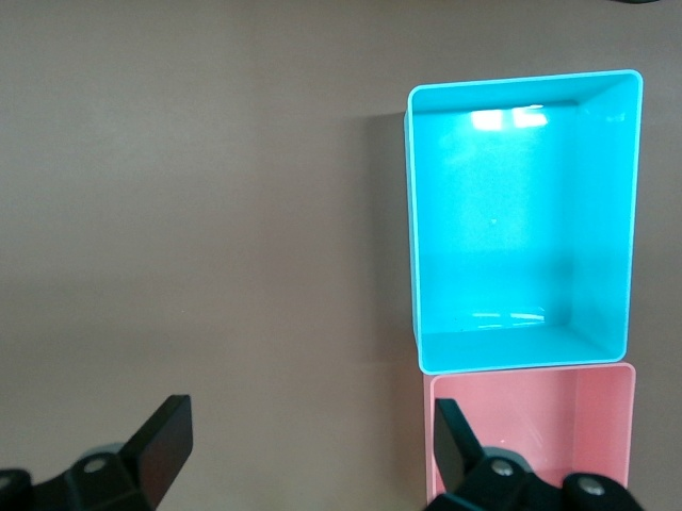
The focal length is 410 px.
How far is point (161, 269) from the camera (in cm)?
55.8
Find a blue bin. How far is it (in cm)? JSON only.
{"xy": [522, 164], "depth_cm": 53.3}
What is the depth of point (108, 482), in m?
0.099
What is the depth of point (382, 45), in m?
0.505
